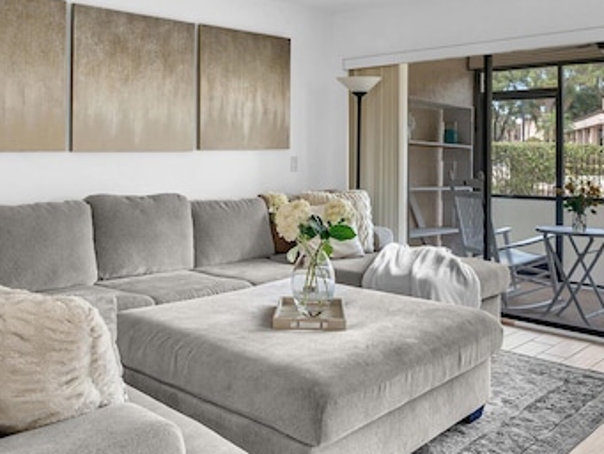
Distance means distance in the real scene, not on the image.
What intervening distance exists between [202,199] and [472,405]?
250cm

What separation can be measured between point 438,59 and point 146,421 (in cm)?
422

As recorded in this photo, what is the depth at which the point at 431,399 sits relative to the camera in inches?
107

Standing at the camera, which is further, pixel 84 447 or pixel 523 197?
pixel 523 197

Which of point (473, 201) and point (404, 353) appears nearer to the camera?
point (404, 353)

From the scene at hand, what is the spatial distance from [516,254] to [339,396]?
3220 millimetres

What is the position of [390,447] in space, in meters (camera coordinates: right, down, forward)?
(0.33, 0.81, 2.52)

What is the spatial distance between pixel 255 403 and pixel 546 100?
349 centimetres

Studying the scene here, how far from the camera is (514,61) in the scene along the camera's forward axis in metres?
4.82

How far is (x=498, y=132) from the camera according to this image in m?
4.97

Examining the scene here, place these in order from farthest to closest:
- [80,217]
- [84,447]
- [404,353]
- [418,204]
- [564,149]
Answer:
1. [418,204]
2. [564,149]
3. [80,217]
4. [404,353]
5. [84,447]

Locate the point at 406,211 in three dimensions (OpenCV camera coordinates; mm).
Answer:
(888, -136, 5609)

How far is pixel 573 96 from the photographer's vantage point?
4625mm

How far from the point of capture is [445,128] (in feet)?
17.8

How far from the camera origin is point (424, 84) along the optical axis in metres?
5.48

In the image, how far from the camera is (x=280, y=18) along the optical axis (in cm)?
529

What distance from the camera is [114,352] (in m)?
1.70

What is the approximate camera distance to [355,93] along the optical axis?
5.21m

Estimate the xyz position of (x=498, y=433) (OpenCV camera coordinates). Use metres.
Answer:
(0.87, 0.90, 2.99)

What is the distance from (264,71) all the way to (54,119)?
5.82 ft

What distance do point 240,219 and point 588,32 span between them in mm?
2604

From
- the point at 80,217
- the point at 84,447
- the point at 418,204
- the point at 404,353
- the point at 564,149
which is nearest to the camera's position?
the point at 84,447
